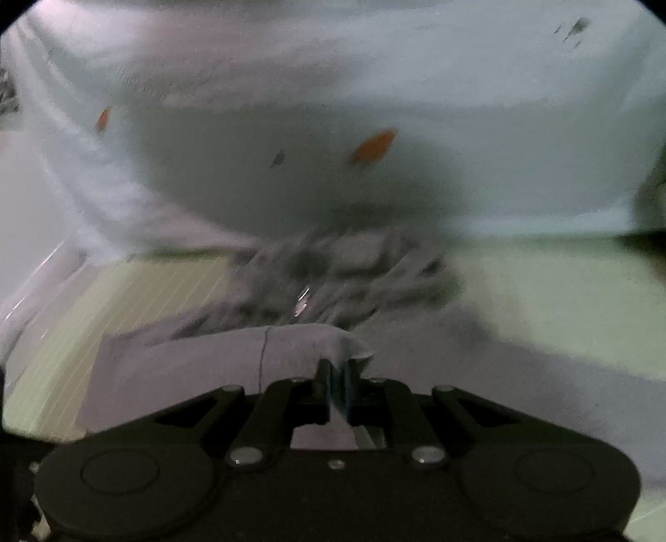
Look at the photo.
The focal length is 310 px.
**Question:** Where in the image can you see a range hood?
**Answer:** I don't see the range hood anywhere in the frame.

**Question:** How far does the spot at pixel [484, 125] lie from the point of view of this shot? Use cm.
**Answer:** Its depth is about 26.8 cm.

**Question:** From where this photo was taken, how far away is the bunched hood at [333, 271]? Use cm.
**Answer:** Estimated at 33.3 cm.

